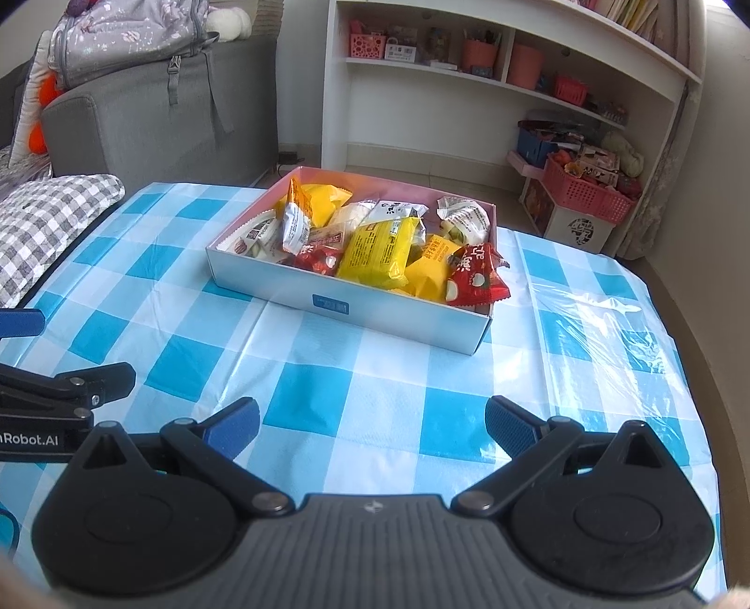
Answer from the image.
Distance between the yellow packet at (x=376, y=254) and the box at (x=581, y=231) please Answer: 978 mm
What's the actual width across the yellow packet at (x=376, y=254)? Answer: 50 mm
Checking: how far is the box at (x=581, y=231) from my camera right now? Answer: 943 mm
